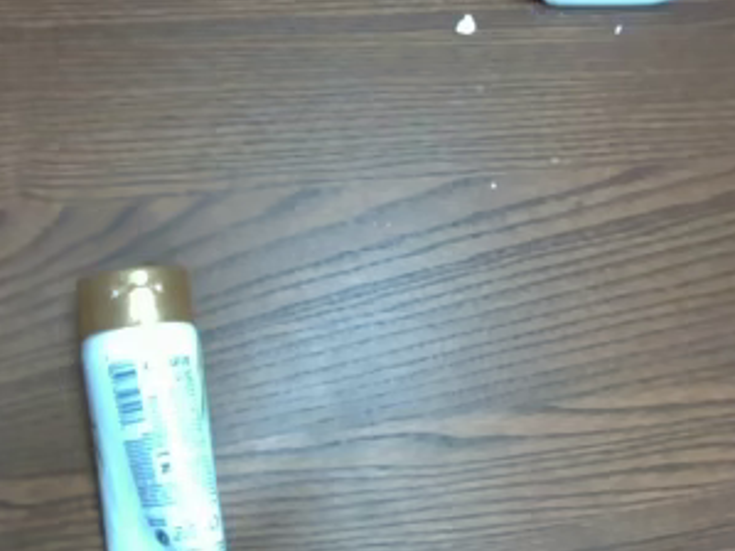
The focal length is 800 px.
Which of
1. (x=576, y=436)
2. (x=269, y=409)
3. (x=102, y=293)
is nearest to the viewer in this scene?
(x=102, y=293)

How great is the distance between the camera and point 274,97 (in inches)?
15.90

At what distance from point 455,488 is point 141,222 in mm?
196

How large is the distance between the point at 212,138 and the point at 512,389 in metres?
0.192

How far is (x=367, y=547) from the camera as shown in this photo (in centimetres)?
36.7

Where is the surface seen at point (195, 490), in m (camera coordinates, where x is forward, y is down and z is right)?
(0.319, 0.087, -0.069)

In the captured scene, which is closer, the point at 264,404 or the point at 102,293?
the point at 102,293

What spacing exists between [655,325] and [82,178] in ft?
0.973

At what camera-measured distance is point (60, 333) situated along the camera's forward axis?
36.2 centimetres

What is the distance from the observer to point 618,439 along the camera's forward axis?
0.400 m

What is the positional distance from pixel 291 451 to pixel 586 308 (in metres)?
0.167

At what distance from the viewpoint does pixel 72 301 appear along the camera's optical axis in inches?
14.39

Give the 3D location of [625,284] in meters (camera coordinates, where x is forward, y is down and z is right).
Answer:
(0.418, 0.005, 0.136)

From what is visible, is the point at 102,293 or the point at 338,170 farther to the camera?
the point at 338,170

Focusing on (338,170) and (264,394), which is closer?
(264,394)

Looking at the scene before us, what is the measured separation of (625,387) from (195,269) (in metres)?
0.224

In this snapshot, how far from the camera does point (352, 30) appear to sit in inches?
16.52

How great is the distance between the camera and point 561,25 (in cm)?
44.3

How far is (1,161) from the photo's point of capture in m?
0.373

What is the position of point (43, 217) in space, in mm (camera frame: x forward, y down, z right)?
(371, -26, -150)

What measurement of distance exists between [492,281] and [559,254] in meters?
0.040

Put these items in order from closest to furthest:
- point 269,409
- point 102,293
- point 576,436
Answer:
point 102,293
point 269,409
point 576,436

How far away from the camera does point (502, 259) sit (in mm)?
409
